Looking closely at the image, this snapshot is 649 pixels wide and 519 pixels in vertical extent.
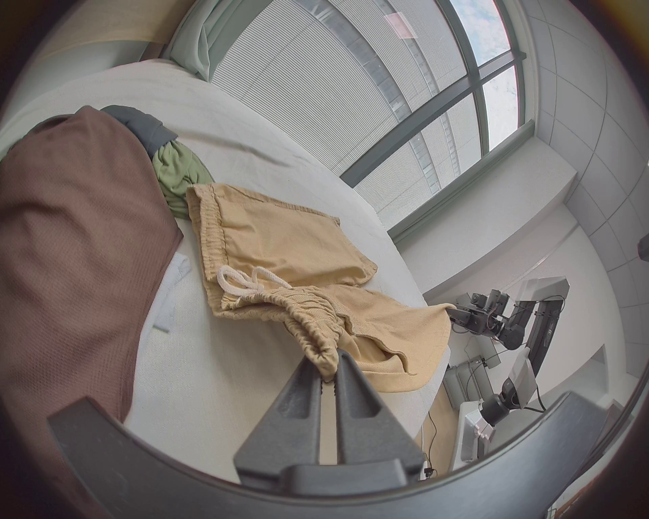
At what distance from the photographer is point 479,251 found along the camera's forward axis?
5.044ft

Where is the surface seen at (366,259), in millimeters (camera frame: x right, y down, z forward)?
(131, -3, 543)

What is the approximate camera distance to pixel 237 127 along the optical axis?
0.46 meters

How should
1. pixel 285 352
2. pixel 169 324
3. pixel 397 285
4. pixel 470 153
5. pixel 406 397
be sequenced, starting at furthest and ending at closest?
pixel 470 153 > pixel 397 285 > pixel 406 397 > pixel 285 352 > pixel 169 324

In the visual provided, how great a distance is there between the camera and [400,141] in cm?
118.8

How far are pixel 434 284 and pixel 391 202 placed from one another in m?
1.06

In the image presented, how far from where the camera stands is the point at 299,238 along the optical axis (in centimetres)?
33.7

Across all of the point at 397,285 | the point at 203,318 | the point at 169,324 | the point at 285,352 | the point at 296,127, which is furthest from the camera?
the point at 296,127

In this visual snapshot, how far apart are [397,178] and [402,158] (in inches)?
8.31

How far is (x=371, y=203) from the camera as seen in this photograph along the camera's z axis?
1736mm

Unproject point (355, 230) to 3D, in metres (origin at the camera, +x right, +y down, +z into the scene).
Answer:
(0.130, -0.127, 0.725)

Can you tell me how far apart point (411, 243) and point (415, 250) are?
0.11 m

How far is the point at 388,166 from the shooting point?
1411 mm

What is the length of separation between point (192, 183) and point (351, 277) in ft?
1.16

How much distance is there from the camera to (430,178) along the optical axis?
161.2cm

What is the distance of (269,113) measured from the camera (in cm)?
85.5

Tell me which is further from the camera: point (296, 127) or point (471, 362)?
point (471, 362)

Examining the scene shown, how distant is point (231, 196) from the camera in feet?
0.81

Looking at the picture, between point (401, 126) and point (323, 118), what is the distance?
0.68 m

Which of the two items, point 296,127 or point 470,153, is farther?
point 470,153

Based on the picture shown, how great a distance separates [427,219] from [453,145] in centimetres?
89.1

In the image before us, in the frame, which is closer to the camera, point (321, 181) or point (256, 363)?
point (256, 363)

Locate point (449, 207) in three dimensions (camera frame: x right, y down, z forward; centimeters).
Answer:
(150.2, -63.2, 178.7)
